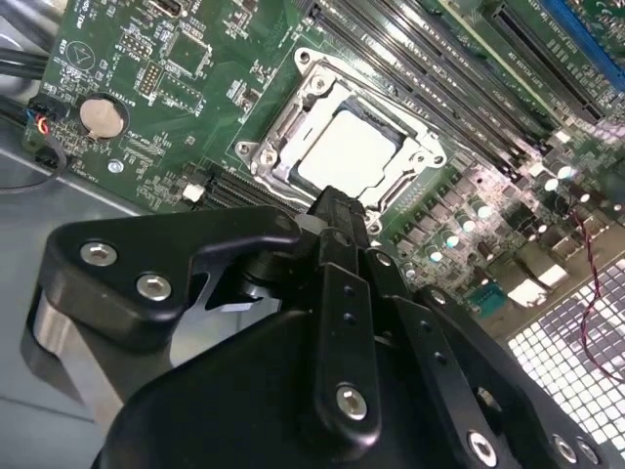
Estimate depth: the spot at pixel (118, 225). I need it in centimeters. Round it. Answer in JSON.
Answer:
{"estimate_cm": 8}
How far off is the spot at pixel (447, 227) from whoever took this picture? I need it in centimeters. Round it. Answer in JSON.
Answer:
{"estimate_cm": 25}
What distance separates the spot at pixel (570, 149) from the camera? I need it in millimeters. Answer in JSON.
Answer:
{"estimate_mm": 224}
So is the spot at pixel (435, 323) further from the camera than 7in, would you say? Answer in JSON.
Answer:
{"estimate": false}
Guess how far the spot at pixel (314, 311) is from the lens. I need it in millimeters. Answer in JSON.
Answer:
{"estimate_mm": 88}
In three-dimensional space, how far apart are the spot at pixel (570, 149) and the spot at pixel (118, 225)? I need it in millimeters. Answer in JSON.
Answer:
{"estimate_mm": 245}
